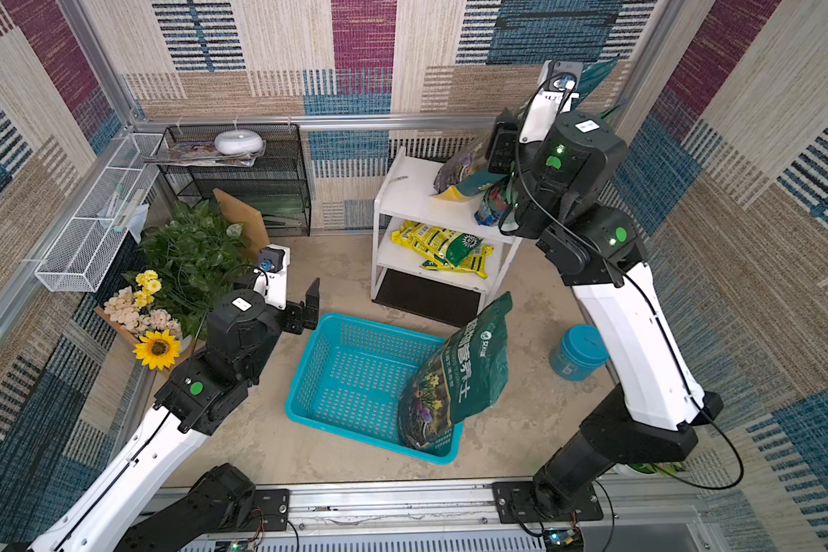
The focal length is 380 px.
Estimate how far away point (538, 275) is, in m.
1.131
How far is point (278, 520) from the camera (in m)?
0.736
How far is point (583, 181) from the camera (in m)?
0.368
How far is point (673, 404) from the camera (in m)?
0.403
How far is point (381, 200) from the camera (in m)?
0.780
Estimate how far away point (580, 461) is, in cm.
56.6
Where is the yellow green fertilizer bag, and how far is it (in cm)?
(431, 241), 88.6 cm
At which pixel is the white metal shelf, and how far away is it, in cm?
(431, 255), 89.1 cm
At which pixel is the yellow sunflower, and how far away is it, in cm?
(156, 350), 71.2 cm
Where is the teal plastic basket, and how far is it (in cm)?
(348, 375), 92.8 cm
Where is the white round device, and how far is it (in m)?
(237, 142), 0.878 m
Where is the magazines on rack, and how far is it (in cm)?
(199, 153), 91.5 cm
